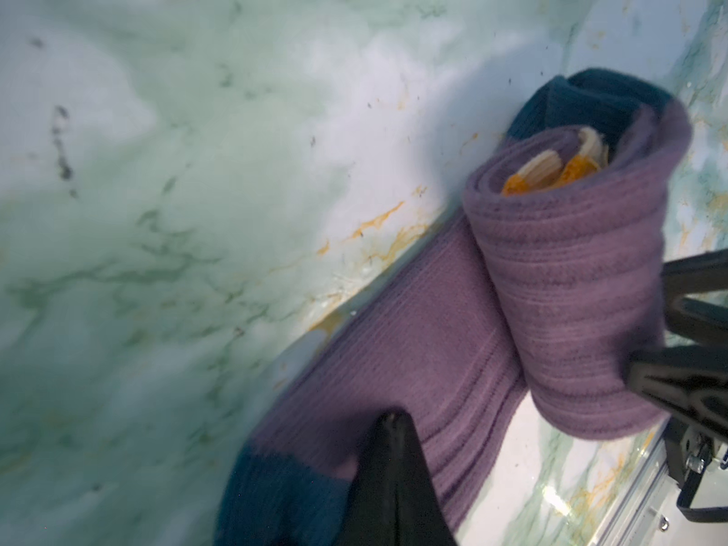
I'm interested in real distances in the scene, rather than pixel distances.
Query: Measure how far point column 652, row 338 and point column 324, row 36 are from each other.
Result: around 0.113 metres
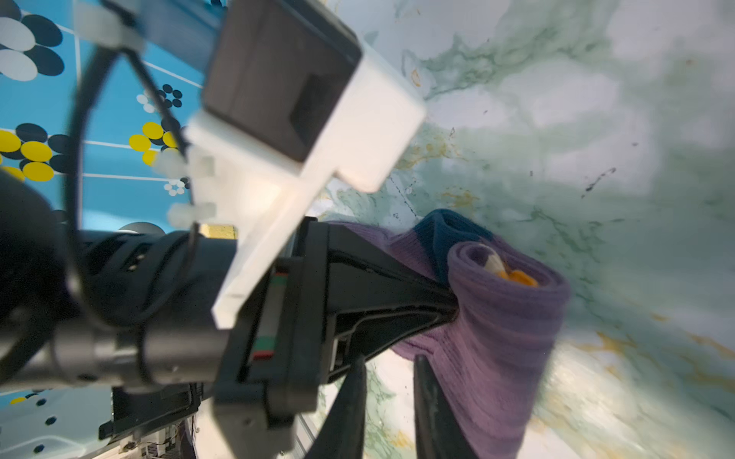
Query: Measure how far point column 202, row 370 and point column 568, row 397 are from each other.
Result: around 0.155 metres
